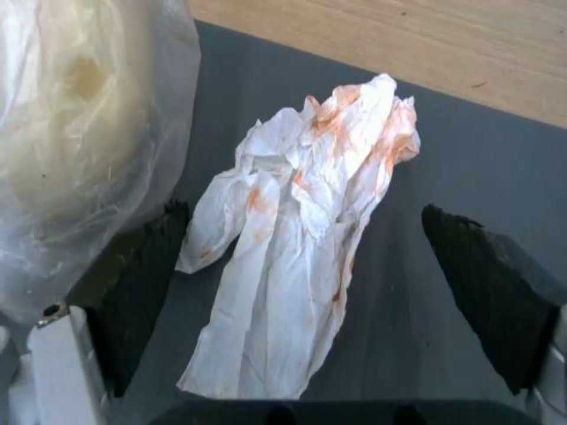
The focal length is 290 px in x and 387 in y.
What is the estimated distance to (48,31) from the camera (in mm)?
65

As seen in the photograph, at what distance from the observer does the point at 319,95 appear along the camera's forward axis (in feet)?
0.532

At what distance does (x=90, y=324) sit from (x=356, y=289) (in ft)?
0.310

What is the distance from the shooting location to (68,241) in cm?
7.8

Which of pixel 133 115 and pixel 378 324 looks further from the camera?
pixel 378 324

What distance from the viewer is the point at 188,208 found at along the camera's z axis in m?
0.124

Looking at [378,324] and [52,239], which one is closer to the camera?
[52,239]

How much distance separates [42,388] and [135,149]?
0.169ft

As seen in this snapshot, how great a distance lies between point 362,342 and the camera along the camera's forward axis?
11.6 cm

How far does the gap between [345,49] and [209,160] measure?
0.352 feet

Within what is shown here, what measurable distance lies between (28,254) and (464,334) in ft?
0.508

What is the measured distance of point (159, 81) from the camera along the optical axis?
9.8cm

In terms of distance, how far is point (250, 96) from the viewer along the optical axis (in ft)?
0.500

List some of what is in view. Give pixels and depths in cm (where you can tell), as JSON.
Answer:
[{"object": "crumpled white tissue", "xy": [300, 235], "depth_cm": 11.0}, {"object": "knotted clear bag", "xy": [77, 136]}, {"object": "dark mat", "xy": [472, 170], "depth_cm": 16.1}]

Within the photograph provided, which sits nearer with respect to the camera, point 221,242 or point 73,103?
point 73,103

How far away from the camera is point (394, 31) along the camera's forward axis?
7.89 inches

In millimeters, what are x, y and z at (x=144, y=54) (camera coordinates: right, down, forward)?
(-44, -37, 90)

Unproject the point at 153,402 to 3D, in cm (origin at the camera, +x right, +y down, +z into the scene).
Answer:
(-4.4, 4.8, 9.6)
